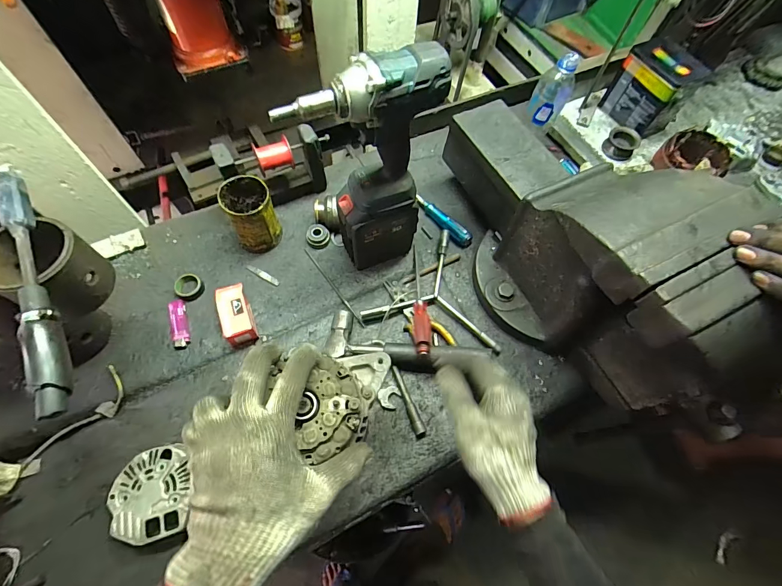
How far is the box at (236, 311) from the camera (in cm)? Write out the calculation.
Edges: (227, 286), (243, 346)
Actual size: about 9.6 cm
Size in pixels = sqrt((243 - 227)^2 + (346 - 286)^2) = 62 px
Focal length: about 370 px
Depth = focal length * actual size / size in pixels = 370 * 9.6 / 62 = 57.3 cm
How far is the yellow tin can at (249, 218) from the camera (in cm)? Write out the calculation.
Edges: (233, 176), (270, 250)
Actual size: about 13.6 cm
Size in pixels = sqrt((270 - 233)^2 + (250 - 176)^2) = 83 px
Depth = focal length * actual size / size in pixels = 370 * 13.6 / 83 = 60.6 cm
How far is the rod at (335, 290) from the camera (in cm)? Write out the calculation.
Edges: (303, 250), (362, 326)
Actual size: about 16.3 cm
Size in pixels = sqrt((362 - 303)^2 + (326 - 250)^2) = 96 px
Depth = focal length * actual size / size in pixels = 370 * 16.3 / 96 = 62.8 cm
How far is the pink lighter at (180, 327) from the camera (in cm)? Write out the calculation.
Edges: (175, 299), (182, 349)
Actual size: about 8.0 cm
Size in pixels = sqrt((182 - 175)^2 + (349 - 299)^2) = 50 px
Depth = focal length * actual size / size in pixels = 370 * 8.0 / 50 = 59.2 cm
